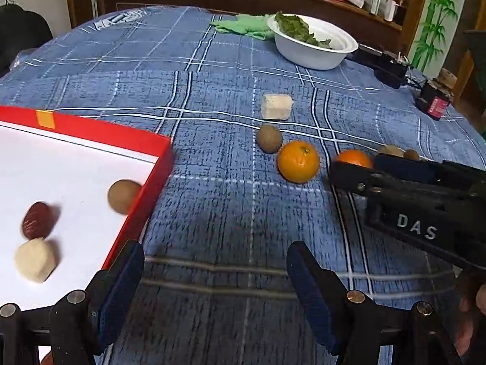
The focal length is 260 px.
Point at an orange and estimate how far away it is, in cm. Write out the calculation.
Position in the image: (297, 157)
Opposite edges: (298, 140), (298, 183)
Size in the image = 183 - 140 = 43 px
Real size ≈ 3.2 cm
Distance = focal length × real size / size in the image = 260 × 3.2 / 43 = 19.3 cm
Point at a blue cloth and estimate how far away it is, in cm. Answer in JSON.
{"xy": [215, 342], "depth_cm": 11.7}
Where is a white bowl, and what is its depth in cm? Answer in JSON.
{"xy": [311, 57], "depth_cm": 32.0}
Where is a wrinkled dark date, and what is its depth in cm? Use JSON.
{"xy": [38, 221], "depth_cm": 13.6}
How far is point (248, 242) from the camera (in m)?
0.159
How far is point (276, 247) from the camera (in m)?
0.157
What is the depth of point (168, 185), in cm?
18.7
